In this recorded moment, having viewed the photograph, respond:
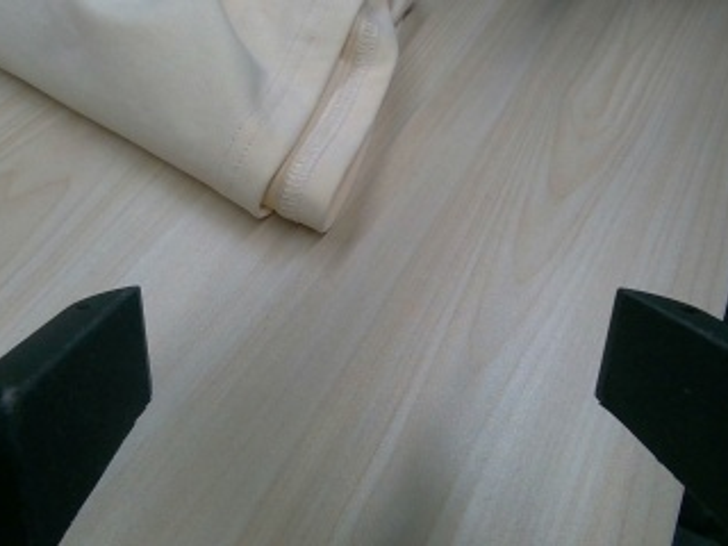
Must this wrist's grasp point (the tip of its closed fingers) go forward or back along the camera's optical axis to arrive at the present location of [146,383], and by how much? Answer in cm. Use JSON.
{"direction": "back", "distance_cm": 2.3}

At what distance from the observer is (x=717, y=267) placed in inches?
7.41

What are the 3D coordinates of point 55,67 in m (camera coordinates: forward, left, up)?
(0.184, 0.121, 0.081)

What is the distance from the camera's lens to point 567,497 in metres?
0.15

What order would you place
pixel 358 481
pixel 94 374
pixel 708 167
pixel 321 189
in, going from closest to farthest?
pixel 94 374 < pixel 358 481 < pixel 321 189 < pixel 708 167

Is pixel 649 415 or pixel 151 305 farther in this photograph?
pixel 151 305

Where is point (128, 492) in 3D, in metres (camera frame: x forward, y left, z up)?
(0.137, 0.068, -0.064)

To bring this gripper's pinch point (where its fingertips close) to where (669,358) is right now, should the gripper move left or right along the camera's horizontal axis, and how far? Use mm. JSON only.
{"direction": "right", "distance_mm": 47}

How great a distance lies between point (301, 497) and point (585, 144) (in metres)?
0.18

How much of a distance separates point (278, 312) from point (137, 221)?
0.07 m

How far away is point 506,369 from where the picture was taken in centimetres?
16.3

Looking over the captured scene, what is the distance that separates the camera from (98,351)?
0.07m

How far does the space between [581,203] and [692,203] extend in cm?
4.4

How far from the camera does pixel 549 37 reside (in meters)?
0.25

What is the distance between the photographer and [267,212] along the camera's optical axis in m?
0.18

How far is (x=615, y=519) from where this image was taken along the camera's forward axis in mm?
144

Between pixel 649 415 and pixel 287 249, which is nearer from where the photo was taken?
pixel 649 415

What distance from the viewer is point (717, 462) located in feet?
0.24

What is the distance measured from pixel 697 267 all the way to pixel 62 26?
24.9 centimetres

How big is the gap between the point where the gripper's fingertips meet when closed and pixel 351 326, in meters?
0.05

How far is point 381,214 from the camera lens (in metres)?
0.19

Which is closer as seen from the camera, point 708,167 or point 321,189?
point 321,189

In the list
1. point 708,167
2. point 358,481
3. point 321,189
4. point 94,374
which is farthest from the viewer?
point 708,167

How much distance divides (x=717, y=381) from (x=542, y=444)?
0.09 metres

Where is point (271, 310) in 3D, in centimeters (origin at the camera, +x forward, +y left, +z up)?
(16.6, 3.2, -1.3)

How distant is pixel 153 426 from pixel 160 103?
0.11 meters

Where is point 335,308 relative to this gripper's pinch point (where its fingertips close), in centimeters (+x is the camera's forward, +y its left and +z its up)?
(5.5, 1.2, -0.6)
